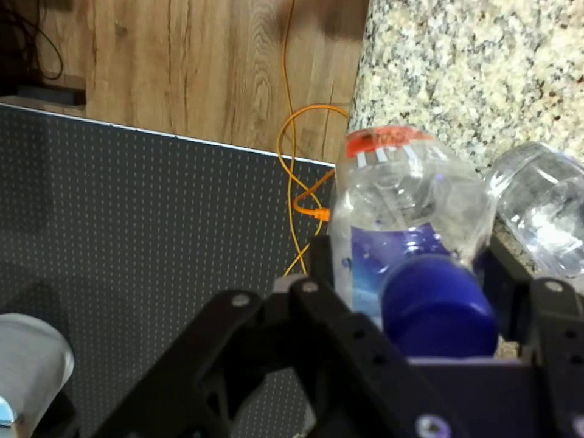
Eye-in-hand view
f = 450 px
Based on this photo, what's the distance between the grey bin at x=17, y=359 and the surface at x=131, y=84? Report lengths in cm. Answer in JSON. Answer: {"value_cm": 92.7}
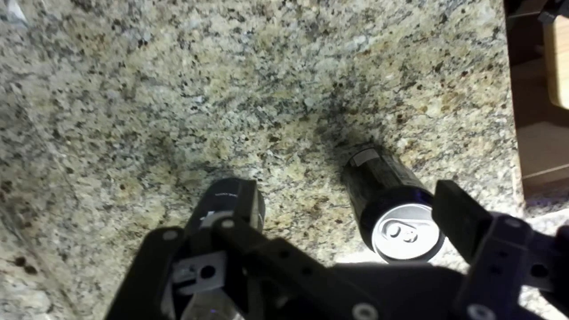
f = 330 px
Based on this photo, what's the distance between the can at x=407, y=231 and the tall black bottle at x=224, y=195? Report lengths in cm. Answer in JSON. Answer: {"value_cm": 16.6}
